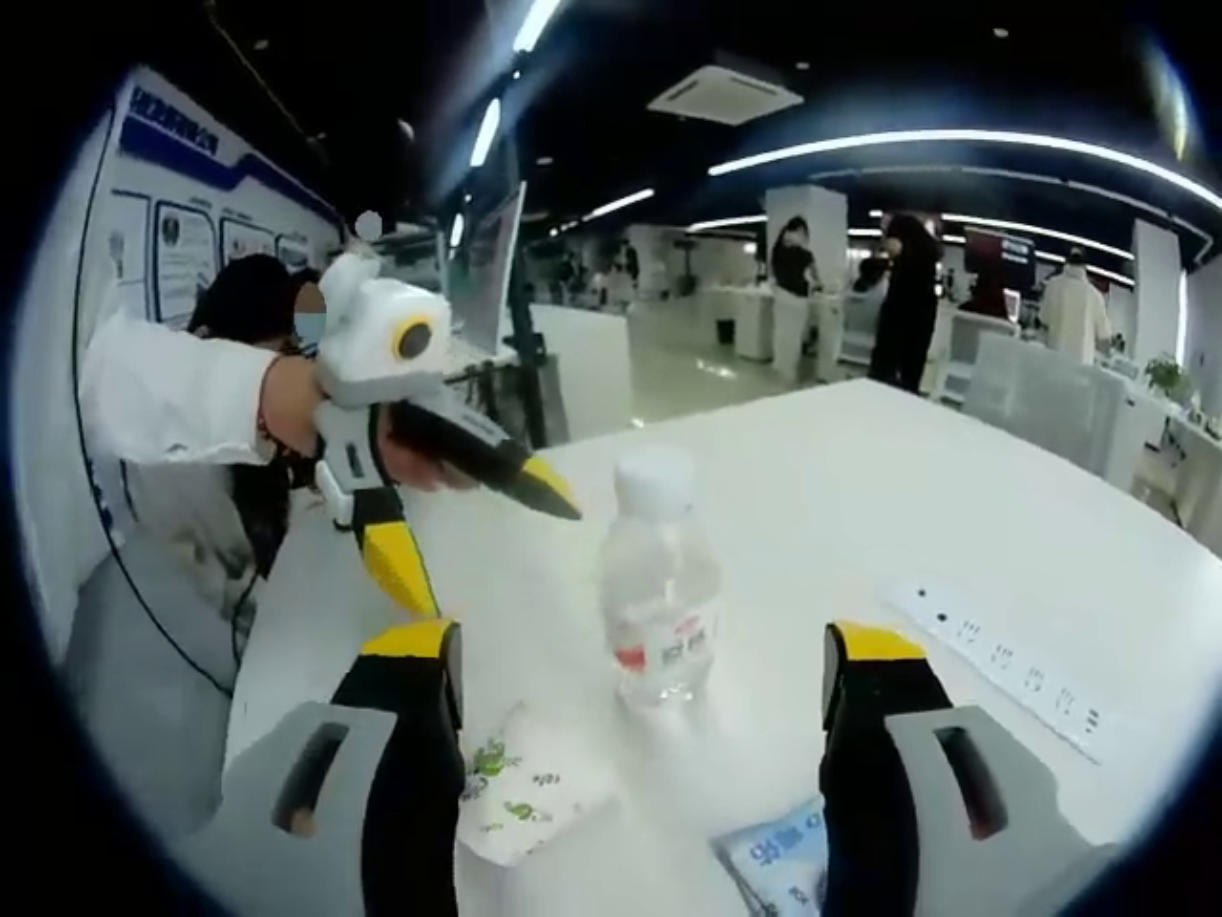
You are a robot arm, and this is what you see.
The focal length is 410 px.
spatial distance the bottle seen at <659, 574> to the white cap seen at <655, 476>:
42 millimeters
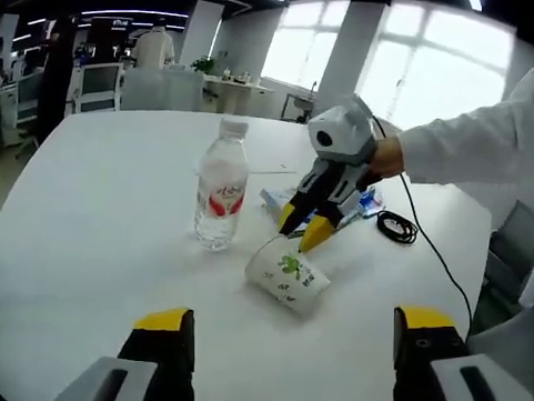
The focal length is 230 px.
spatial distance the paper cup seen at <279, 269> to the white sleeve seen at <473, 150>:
303 millimeters
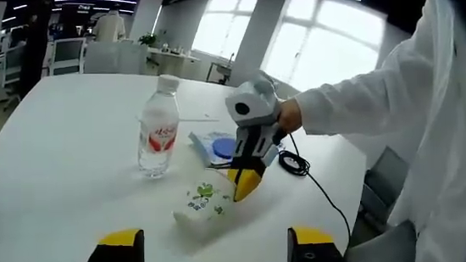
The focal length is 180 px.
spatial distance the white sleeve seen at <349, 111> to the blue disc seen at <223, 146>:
313 millimeters
